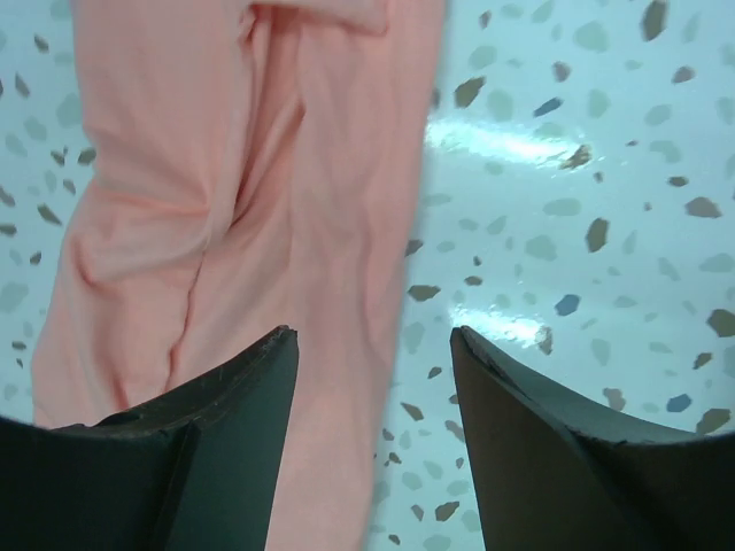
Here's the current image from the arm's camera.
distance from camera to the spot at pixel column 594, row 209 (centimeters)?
26.6 cm
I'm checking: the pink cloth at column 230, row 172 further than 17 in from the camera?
nope
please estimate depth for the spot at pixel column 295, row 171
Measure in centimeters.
26.6 cm
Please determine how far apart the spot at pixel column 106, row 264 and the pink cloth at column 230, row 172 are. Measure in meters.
0.105 m
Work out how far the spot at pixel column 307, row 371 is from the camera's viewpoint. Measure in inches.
11.6 in
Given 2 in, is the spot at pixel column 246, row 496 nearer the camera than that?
nope
